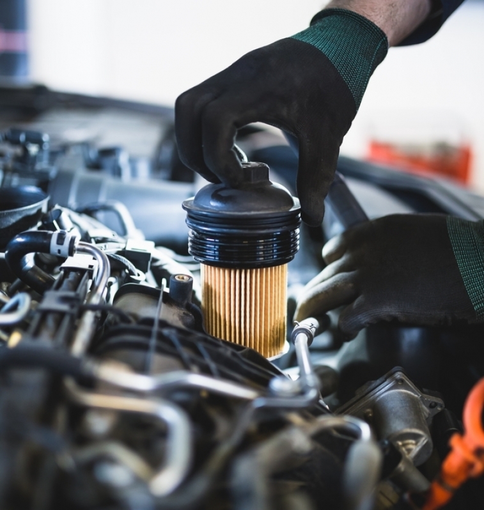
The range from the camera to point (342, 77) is 28 inches.
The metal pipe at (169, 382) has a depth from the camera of 19 inches.
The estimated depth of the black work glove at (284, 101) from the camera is 27 inches.
